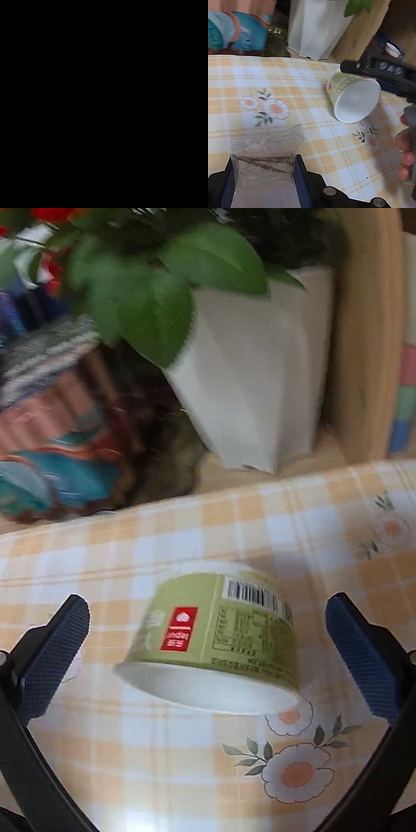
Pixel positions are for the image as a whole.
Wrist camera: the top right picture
Between the surface at (x=268, y=207) and the surface at (x=277, y=91), which is nearer the lens?
=> The surface at (x=268, y=207).
What's the camera's distance to the surface at (x=255, y=69)? Round it.
=> 28 centimetres.
Which object has the greater depth, the surface at (x=376, y=100) or the surface at (x=264, y=122)?
=> The surface at (x=376, y=100).
What's the depth of the surface at (x=368, y=165) in this frame? Round it.
=> 24 centimetres.
Distance of the surface at (x=363, y=17) from the lens? Round it.
=> 40 centimetres.
